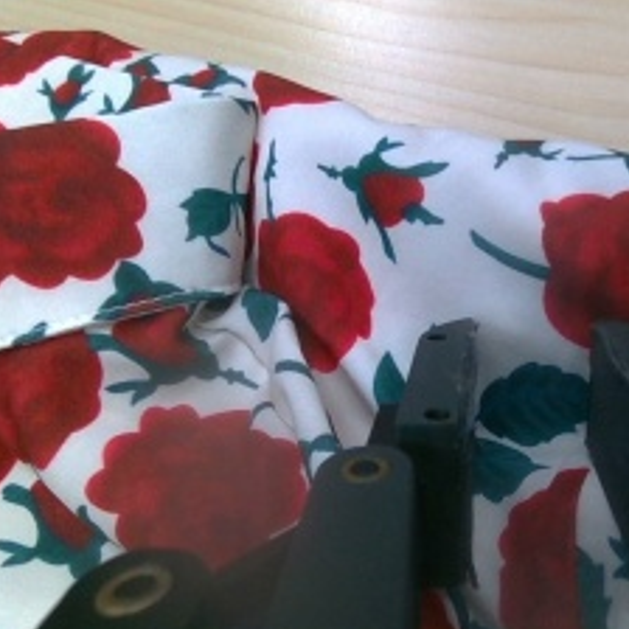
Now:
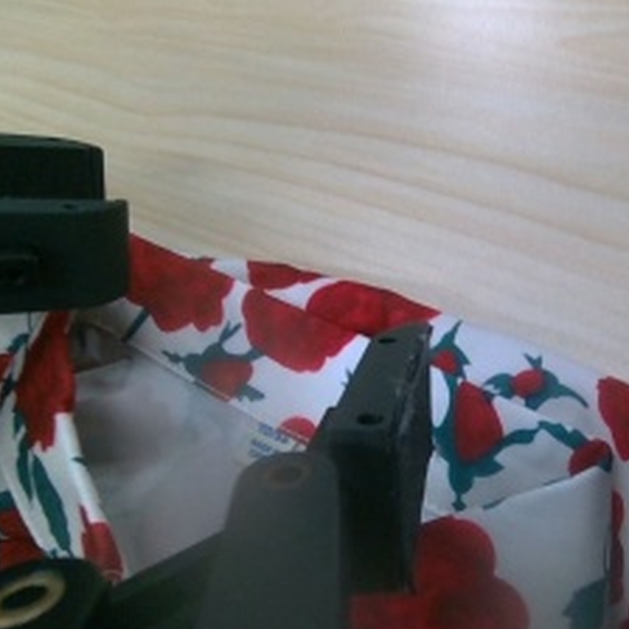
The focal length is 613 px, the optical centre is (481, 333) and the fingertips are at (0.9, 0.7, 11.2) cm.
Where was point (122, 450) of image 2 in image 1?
out of view
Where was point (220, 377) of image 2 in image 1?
out of view
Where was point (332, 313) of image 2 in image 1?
[45, 45]
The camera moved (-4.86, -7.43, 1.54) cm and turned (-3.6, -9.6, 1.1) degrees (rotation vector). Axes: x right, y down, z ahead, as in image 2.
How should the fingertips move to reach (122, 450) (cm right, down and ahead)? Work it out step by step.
Same point in image 1: out of view, so can't triangulate
Depth: about 13.6 cm
Right of the camera = (x - centre x) * depth / focal length = (122 - 481) * 13.6 / 613 = -8.0 cm
Down from the camera = (y - centre y) * depth / focal length = (450 - 333) * 13.6 / 613 = 2.6 cm
Offset = (right, down, depth) - fingertips = (-8.0, 2.6, 13.6) - (0.9, 0.7, 11.2) = (-8.9, 1.9, 2.4) cm
Between the fingers? no
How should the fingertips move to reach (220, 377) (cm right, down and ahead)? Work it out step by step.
Same point in image 1: out of view, so can't triangulate
Depth: about 14.5 cm
Right of the camera = (x - centre x) * depth / focal length = (220 - 481) * 14.5 / 613 = -6.2 cm
Down from the camera = (y - centre y) * depth / focal length = (377 - 333) * 14.5 / 613 = 1.0 cm
Offset = (right, down, depth) - fingertips = (-6.2, 1.0, 14.5) - (0.9, 0.7, 11.2) = (-7.1, 0.3, 3.3) cm
Between the fingers? no
